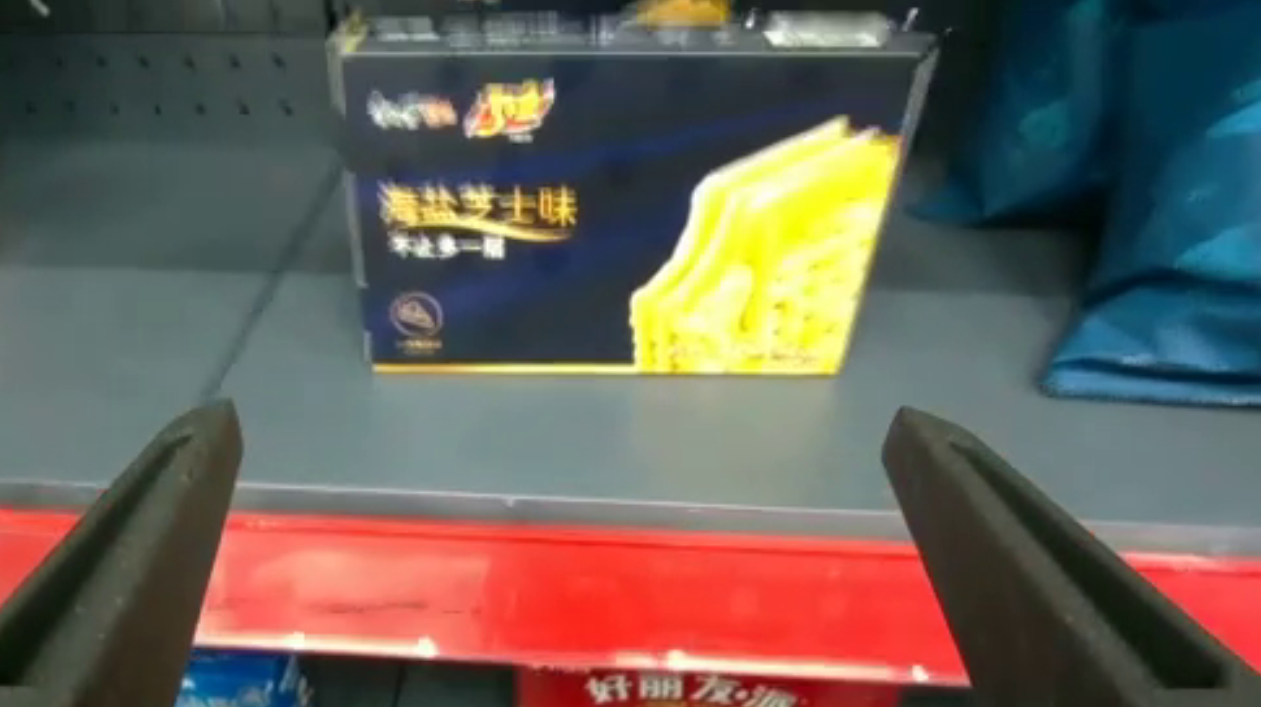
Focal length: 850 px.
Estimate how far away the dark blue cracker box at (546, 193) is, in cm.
27.0
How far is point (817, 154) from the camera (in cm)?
26.3
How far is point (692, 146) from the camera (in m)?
0.265
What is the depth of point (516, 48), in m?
0.249
